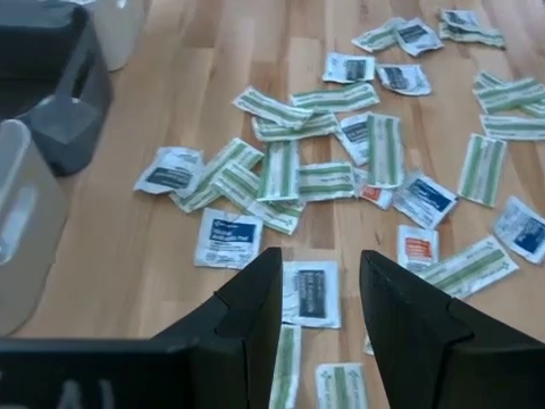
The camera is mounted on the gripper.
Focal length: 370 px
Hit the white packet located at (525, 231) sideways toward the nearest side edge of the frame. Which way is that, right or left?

right

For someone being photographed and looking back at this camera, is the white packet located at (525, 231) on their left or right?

left

